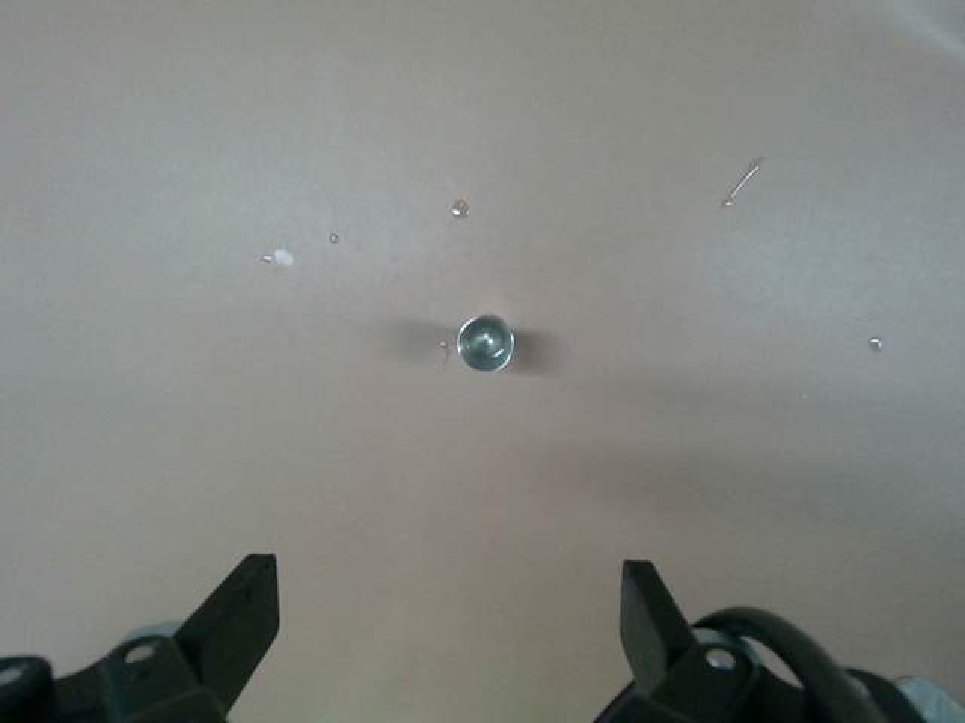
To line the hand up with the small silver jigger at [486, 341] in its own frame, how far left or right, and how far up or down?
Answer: 0.009m to the right / 0.054m up
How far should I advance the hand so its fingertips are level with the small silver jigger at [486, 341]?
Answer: 0.371m
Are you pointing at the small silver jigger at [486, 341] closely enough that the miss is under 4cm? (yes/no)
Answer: no
